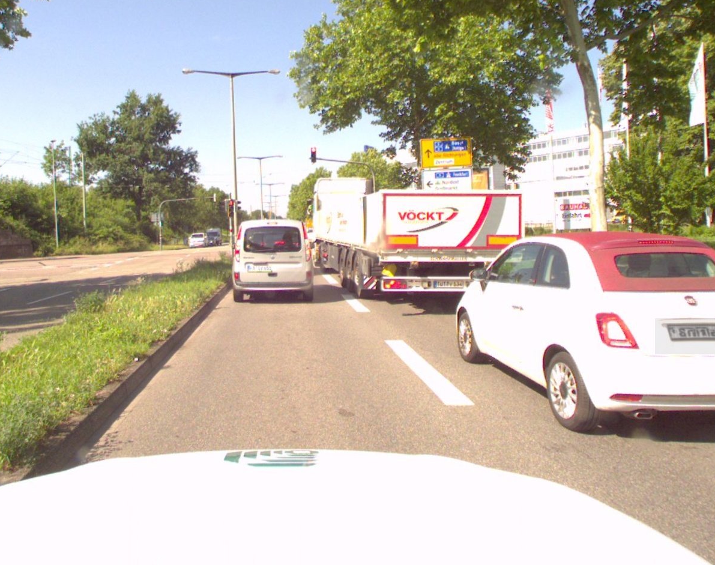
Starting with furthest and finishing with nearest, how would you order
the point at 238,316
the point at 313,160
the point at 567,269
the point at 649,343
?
the point at 313,160, the point at 238,316, the point at 567,269, the point at 649,343

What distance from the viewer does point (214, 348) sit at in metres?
7.38

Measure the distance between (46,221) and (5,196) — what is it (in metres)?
4.39

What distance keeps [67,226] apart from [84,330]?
49810 millimetres

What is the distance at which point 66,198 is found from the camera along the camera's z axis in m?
58.6

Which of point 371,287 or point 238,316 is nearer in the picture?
point 238,316

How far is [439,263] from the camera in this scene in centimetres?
1326

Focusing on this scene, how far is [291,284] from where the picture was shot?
1216cm

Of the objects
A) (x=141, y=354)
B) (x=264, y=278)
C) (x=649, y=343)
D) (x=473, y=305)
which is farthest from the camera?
(x=264, y=278)

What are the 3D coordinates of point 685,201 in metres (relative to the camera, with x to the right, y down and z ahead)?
(11.73, -3.06, 23.63)

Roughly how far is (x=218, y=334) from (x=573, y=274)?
516cm

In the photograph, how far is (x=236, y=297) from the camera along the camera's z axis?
40.8ft

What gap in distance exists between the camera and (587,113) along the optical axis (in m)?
12.7

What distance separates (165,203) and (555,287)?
72586 mm

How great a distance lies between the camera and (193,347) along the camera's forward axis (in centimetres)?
741

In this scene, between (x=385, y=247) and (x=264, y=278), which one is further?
(x=264, y=278)

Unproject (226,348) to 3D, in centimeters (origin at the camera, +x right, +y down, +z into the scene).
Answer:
(-178, 85, 756)

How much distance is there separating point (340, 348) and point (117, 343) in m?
2.79

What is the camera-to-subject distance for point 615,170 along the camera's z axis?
24843mm

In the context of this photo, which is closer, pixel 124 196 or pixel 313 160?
pixel 313 160

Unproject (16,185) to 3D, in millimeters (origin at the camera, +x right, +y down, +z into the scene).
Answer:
(-30537, -8319, 46990)

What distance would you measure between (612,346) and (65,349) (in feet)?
16.8

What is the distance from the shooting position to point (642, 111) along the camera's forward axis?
15926 mm
